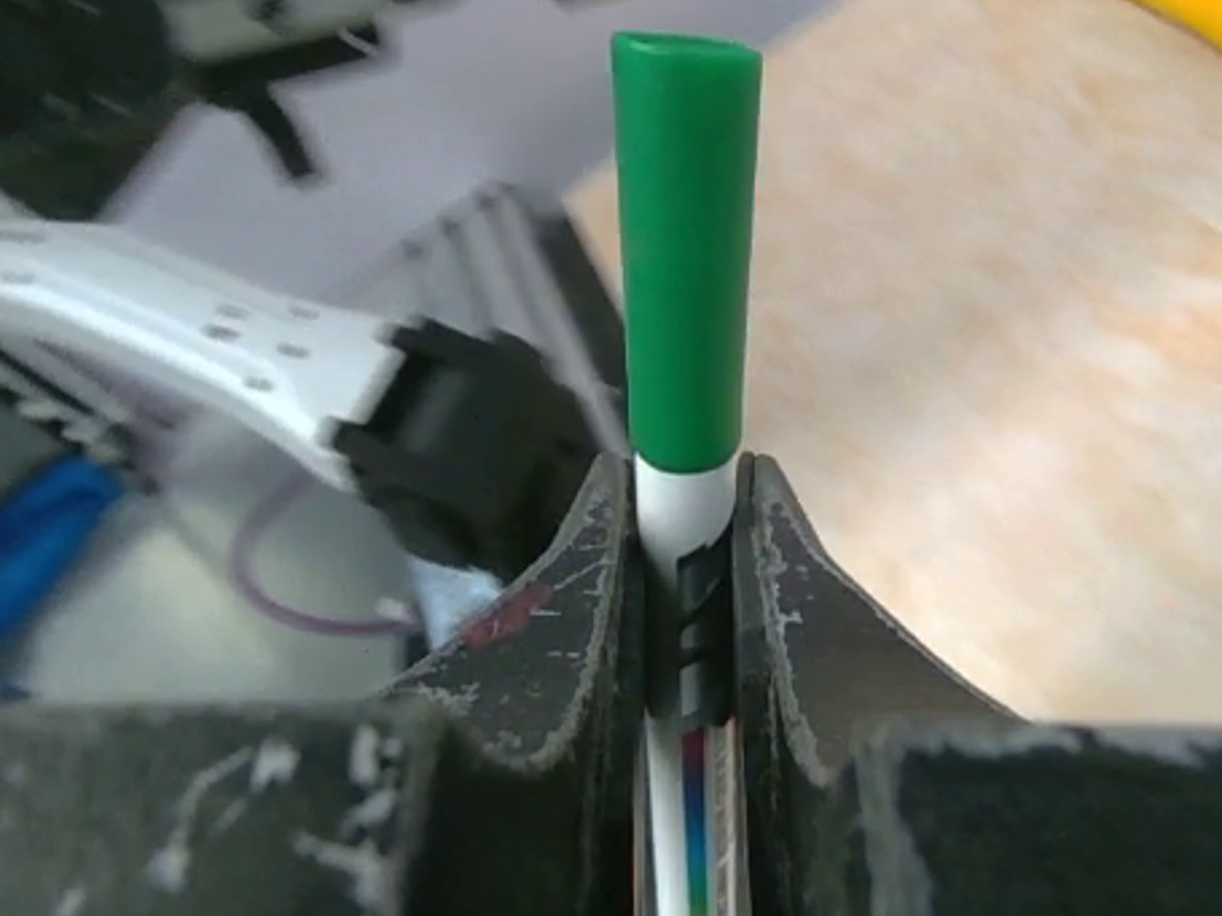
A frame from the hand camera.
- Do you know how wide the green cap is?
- 11 mm.
